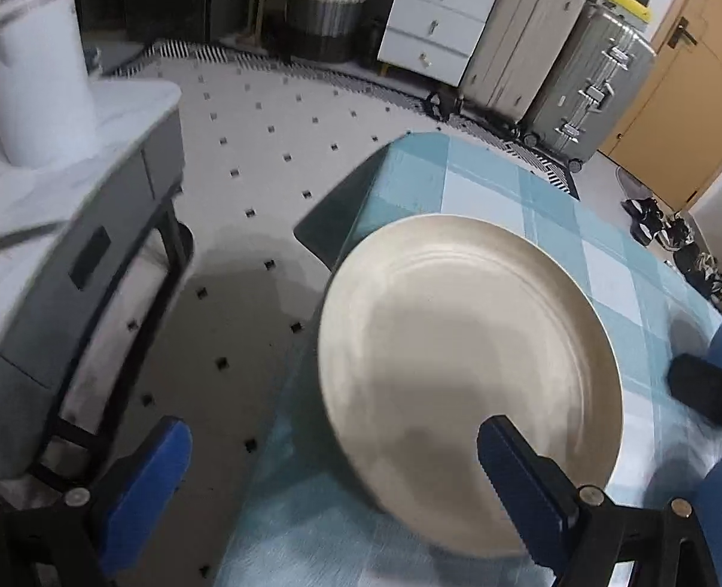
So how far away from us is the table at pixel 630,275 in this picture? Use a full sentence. Along the camera's viewing axis, the table at pixel 630,275 is 30.6 cm out.
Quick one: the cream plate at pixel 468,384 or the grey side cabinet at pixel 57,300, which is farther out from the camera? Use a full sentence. As for the grey side cabinet at pixel 57,300 and the cream plate at pixel 468,384, the farther away is the grey side cabinet.
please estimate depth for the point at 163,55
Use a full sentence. Relative to the camera, the point at 163,55 sits at a depth of 115.2 cm.
